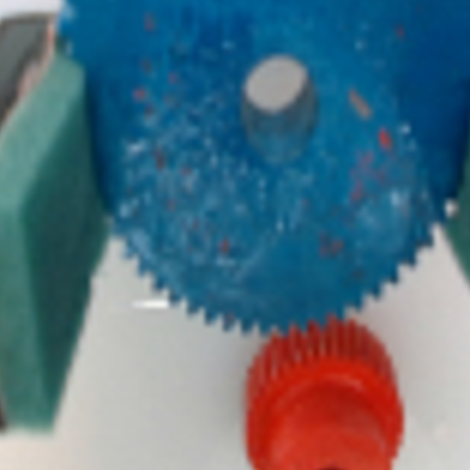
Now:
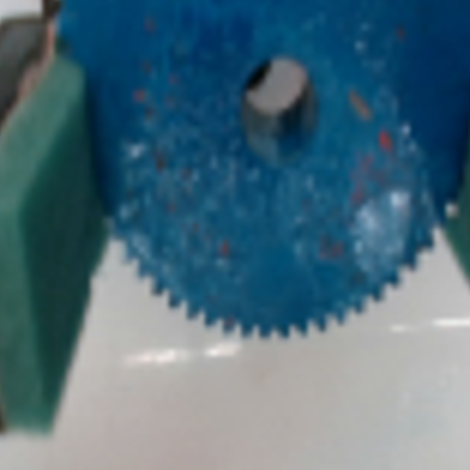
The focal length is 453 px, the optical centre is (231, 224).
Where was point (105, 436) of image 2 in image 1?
out of view
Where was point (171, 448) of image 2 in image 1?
out of view
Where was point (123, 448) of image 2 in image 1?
out of view
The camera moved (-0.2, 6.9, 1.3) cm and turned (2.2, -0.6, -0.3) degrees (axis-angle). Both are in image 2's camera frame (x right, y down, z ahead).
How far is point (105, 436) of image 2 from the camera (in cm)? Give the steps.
Match in image 1: out of view, so can't triangulate
Estimated depth ≈ 34.9 cm
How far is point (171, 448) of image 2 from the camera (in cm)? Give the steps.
Match in image 1: out of view, so can't triangulate
Estimated depth ≈ 35.0 cm
